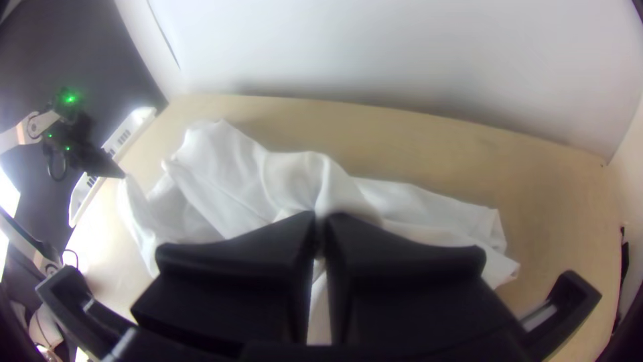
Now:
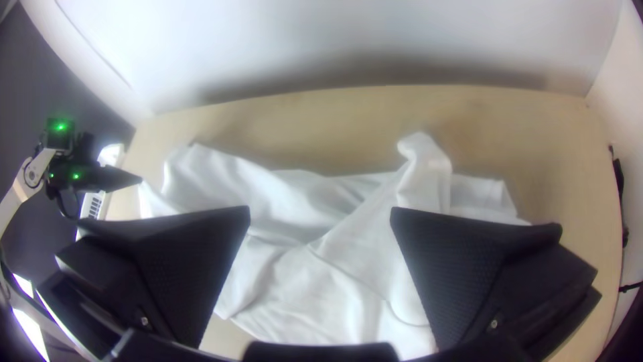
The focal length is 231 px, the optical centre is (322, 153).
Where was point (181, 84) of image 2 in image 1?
[224, 75]
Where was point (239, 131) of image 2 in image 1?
[263, 121]
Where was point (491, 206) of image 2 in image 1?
[477, 234]
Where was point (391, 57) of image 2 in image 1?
[421, 95]
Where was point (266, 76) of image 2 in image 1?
[303, 88]
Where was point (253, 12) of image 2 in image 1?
[305, 24]
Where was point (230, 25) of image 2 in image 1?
[283, 31]
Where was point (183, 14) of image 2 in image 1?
[243, 9]
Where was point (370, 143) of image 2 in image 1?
[377, 156]
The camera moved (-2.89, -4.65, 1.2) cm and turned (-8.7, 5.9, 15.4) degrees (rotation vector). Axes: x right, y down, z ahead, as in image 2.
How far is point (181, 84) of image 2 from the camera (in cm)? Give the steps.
In image 1: (224, 75)
Lens distortion: too large to triangulate
Depth: about 74.3 cm
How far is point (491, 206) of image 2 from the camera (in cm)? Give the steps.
In image 1: (477, 234)
Lens distortion: too large to triangulate
Depth: about 18.8 cm
